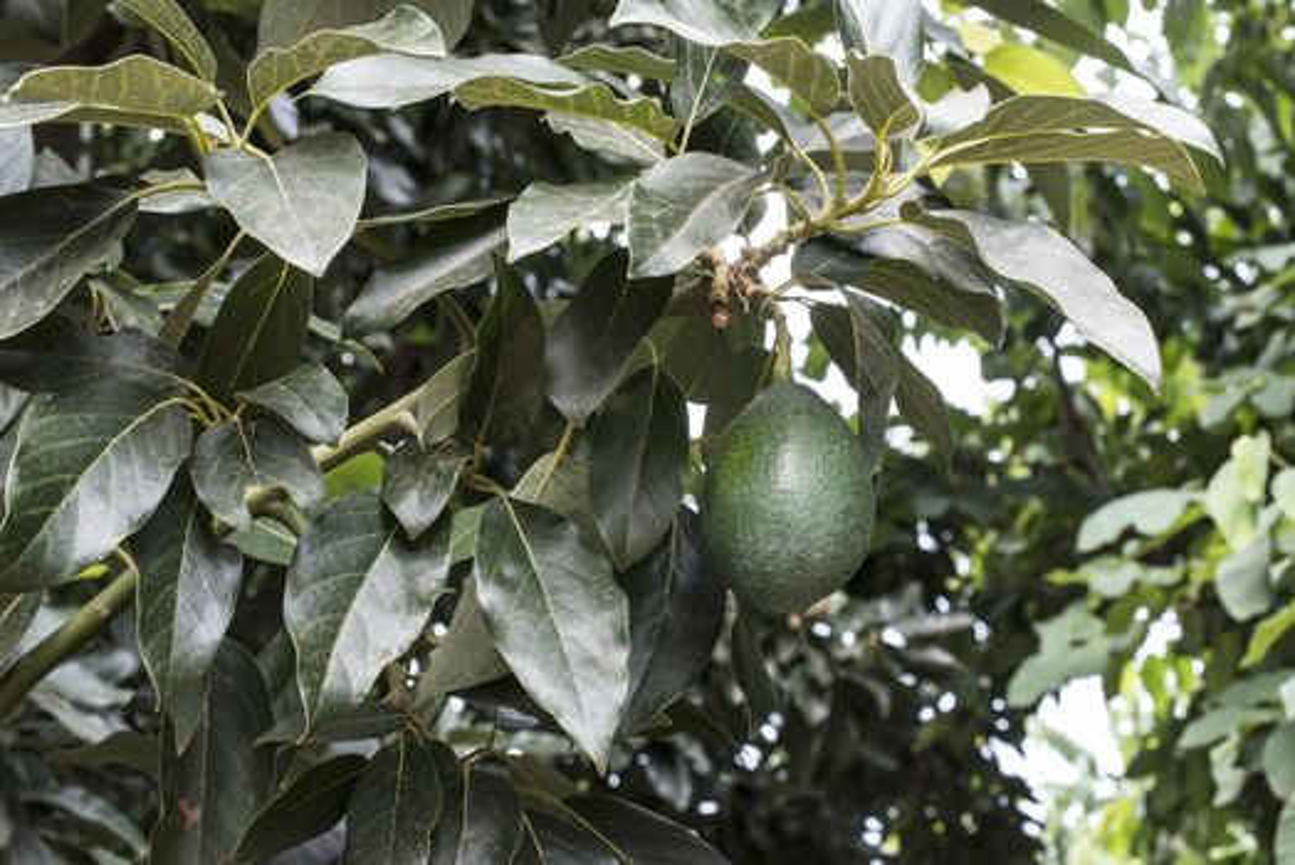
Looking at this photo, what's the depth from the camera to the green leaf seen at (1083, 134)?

Approx. 1.32 m.

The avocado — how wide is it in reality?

Approx. 0.08 m.

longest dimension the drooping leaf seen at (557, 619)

Approx. 0.13 m.

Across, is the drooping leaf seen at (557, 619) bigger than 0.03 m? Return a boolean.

True

